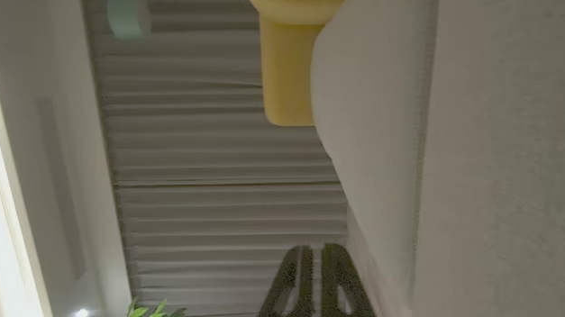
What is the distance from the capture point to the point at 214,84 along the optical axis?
376.5 cm

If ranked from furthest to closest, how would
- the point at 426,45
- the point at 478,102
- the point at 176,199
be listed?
1. the point at 176,199
2. the point at 426,45
3. the point at 478,102

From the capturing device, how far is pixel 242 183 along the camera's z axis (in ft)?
12.830

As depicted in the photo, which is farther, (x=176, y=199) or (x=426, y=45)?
(x=176, y=199)

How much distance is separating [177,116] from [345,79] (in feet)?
9.615

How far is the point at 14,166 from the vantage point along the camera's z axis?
3130 mm

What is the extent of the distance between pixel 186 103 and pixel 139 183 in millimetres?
823

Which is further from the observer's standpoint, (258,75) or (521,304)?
(258,75)

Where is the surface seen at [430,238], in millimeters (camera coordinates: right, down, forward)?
(123, 66, 359)

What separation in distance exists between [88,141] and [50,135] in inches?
11.54

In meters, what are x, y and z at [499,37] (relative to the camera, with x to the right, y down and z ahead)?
(0.119, -0.066, 0.246)

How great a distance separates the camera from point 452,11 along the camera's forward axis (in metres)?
0.329

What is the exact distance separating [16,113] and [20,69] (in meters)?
0.306

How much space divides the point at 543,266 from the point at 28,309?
366.5 centimetres

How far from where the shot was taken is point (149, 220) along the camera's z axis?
4.013 metres

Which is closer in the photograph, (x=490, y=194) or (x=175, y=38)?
(x=490, y=194)

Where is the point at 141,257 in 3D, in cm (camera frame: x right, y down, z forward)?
(-129.1, 91.2, 408.6)

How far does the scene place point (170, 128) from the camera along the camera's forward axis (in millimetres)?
3846

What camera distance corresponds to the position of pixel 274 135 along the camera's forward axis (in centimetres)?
382.8

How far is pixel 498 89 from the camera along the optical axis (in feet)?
0.800

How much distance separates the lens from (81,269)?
387.9cm

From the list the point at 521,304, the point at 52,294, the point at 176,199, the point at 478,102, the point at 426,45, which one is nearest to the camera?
the point at 521,304

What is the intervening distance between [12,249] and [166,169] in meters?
1.305
